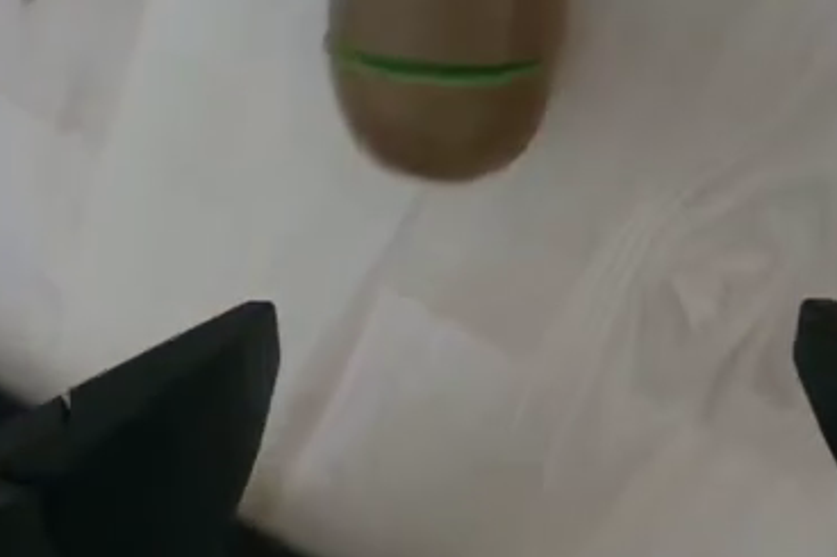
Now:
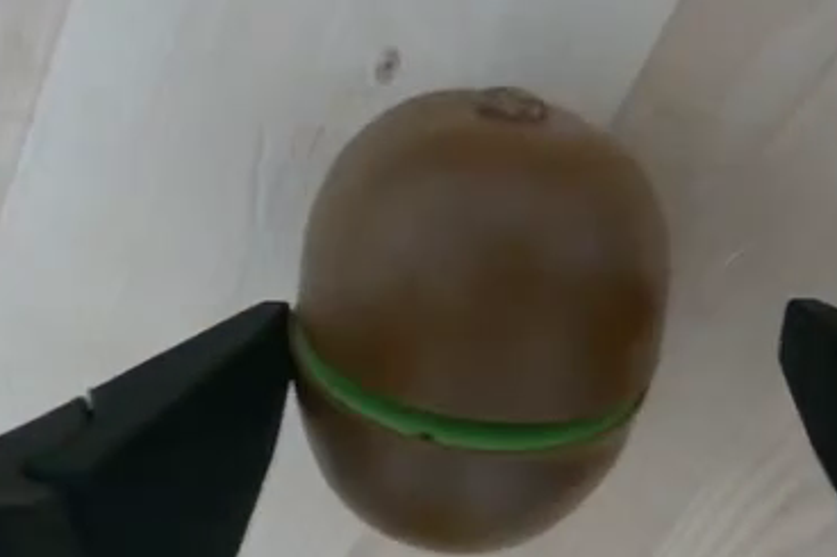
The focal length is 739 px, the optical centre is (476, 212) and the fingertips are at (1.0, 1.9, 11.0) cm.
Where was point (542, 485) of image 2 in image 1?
[492, 121]
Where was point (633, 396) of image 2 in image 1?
[539, 53]
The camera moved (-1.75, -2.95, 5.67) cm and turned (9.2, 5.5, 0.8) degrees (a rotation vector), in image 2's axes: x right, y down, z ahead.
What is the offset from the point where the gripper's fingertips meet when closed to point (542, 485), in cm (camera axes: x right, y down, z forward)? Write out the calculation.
Match in image 1: (492, 121)
Lens distortion: small
With the camera's turn undone = (492, 121) rotated by (-9.2, -5.5, -0.8) degrees = (420, 240)
Disparity in y = 240 - 485 = -245 px
Pixels from centre = 240 - 212 = 28 px
Depth = (focal length * move down - pixels from centre * move ahead) / disparity = (739 * (-2.95) - 28 * 5.67) / (-245) = (-2180.05 - 158.76) / (-245) = -2338.81 / (-245) = 9.5 cm
Right of the camera = (x - centre x) * depth / focal length = (542 - 476) * 9.5 / 739 = 0.8 cm
Down from the camera = (y - centre y) * depth / focal length = (485 - 212) * 9.5 / 739 = 3.5 cm
From the fingertips = (right, down, depth) - fingertips = (0.8, 3.5, 9.5) - (1.0, 1.9, 11.0) = (-0.2, 1.6, -1.5) cm
Between the fingers? maybe
